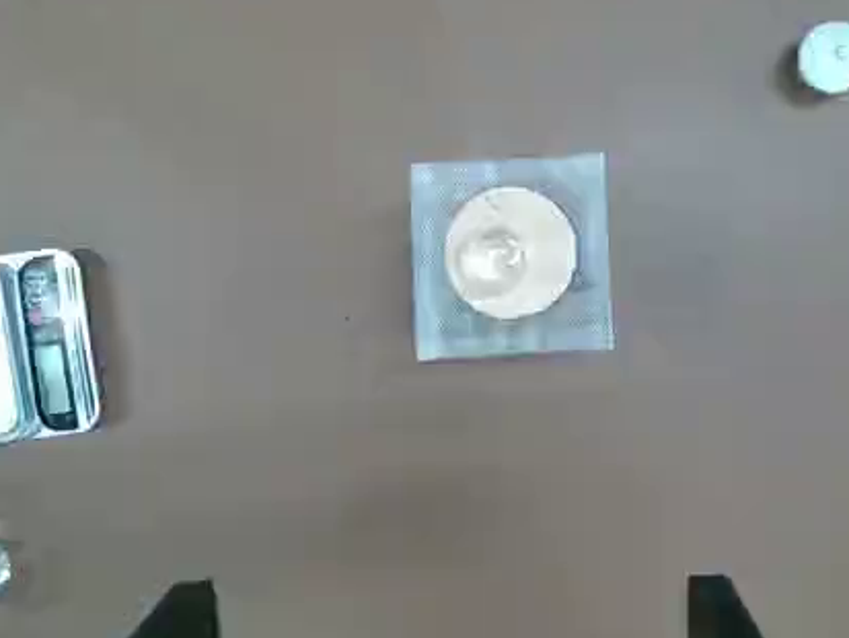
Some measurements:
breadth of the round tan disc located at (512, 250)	3.3 inches.
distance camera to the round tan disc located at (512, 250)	19.8 inches.
